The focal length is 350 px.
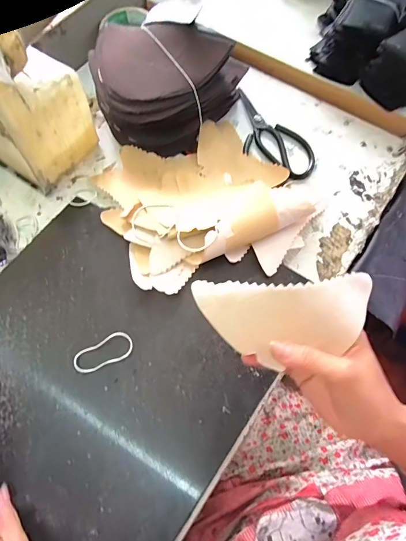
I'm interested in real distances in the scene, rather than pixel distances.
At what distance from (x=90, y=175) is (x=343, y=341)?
0.408 metres

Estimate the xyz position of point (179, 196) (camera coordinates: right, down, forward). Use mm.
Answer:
(-31, -97, 462)

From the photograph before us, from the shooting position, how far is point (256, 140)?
520 millimetres

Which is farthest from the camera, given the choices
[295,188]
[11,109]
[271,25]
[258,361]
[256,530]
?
[271,25]

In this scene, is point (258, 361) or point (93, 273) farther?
point (93, 273)

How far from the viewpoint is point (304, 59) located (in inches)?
21.93

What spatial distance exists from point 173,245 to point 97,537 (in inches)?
12.13

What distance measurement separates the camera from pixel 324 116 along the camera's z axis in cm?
54.4

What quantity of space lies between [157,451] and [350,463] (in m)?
0.219

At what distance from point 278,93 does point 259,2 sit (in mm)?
198

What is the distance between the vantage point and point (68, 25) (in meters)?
0.527

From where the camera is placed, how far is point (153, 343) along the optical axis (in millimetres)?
403

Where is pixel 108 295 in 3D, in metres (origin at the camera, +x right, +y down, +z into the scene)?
(-0.114, 0.030, 0.427)

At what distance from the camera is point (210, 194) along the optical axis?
1.500 feet

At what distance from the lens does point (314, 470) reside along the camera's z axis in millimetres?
395

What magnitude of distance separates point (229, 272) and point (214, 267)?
0.020m

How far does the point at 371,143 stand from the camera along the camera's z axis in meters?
0.526

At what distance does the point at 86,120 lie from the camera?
0.478 m

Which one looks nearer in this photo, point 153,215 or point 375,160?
point 153,215

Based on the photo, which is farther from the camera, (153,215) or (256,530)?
(153,215)

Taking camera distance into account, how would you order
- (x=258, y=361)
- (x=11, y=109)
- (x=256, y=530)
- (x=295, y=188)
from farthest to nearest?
1. (x=295, y=188)
2. (x=11, y=109)
3. (x=256, y=530)
4. (x=258, y=361)

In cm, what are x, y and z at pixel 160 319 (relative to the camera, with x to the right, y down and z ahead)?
(-5.0, 5.7, 41.3)

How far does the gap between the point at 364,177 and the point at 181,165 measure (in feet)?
0.856
